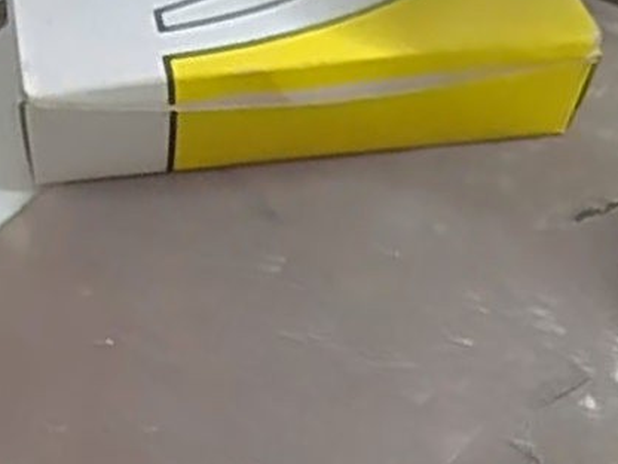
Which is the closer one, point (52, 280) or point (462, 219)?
point (52, 280)

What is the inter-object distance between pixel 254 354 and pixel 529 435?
2.60 inches

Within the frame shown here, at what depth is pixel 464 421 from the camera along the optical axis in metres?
0.251

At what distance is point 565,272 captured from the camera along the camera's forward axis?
28.2 centimetres

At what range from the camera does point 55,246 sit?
0.878ft

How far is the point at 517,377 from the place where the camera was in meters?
0.260

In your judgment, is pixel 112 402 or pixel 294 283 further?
pixel 294 283

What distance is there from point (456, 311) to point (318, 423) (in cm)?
4.8

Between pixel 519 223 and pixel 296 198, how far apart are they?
0.059 meters

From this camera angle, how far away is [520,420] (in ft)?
0.829

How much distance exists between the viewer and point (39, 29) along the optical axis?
27.2 cm

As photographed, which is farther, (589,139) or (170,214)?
(589,139)

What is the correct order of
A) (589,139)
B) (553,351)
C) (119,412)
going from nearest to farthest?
(119,412)
(553,351)
(589,139)

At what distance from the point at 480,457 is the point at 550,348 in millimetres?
37

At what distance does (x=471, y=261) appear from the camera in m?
0.280

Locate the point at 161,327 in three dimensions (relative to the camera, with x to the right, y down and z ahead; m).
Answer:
(-0.035, 0.023, 0.258)

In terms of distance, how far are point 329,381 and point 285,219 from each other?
0.162ft

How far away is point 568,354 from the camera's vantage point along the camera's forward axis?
0.266 m

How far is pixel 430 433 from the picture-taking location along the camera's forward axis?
0.812ft

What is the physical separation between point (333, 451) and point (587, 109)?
0.139 meters

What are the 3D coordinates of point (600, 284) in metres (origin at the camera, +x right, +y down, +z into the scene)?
(0.075, 0.014, 0.281)

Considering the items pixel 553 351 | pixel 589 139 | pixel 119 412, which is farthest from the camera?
pixel 589 139

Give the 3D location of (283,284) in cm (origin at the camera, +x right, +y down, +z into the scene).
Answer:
(-0.7, 1.3, 27.0)
